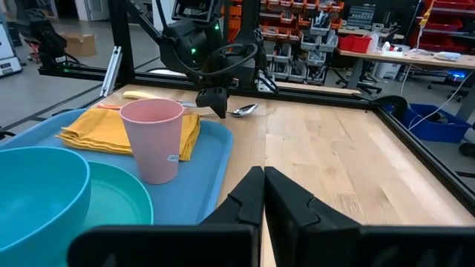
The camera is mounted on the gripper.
Would turning the camera left reduce the error in centring the cup?
Yes.
If the cup were shoved to the right across the picture, would it head toward the edge or the middle?
The middle.
